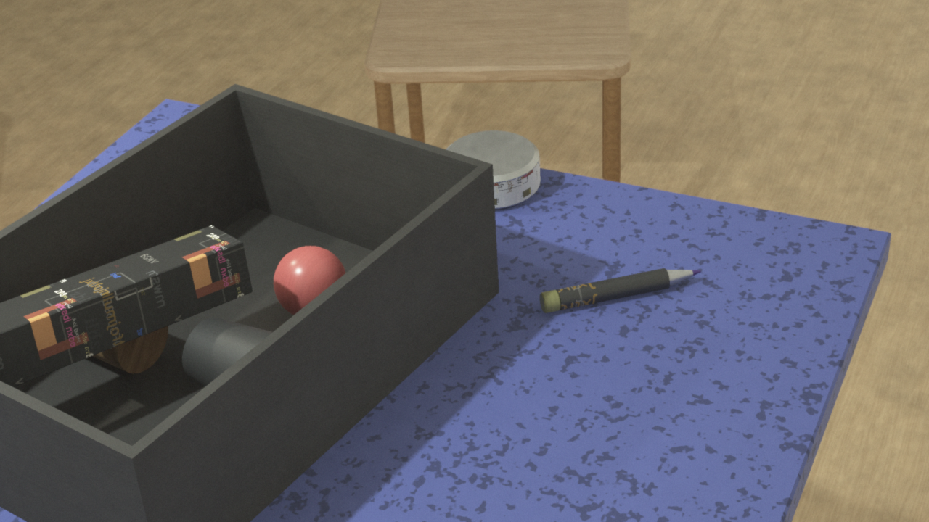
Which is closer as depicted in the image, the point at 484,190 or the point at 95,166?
the point at 484,190

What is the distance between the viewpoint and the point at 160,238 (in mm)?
1220

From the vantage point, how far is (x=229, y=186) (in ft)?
4.18

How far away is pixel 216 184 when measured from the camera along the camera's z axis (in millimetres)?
1259

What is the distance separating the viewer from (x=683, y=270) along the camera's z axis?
118.4 centimetres

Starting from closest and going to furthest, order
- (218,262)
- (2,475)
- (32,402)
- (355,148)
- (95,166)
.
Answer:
1. (32,402)
2. (2,475)
3. (218,262)
4. (355,148)
5. (95,166)

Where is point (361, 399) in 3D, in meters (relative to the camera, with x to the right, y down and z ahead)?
(-0.074, 0.099, 1.069)

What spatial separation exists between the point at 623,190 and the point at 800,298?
20.8cm

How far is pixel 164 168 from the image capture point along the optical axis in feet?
3.94

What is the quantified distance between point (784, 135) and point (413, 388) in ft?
7.04

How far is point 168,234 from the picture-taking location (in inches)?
48.33

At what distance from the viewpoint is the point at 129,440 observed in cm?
106.7

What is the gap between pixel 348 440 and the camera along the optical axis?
1.06 meters

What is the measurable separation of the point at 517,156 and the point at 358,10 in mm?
2474

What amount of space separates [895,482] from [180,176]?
141.5 cm

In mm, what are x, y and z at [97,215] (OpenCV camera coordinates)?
(-283, -35, 1153)

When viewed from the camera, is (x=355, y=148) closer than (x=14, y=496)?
No
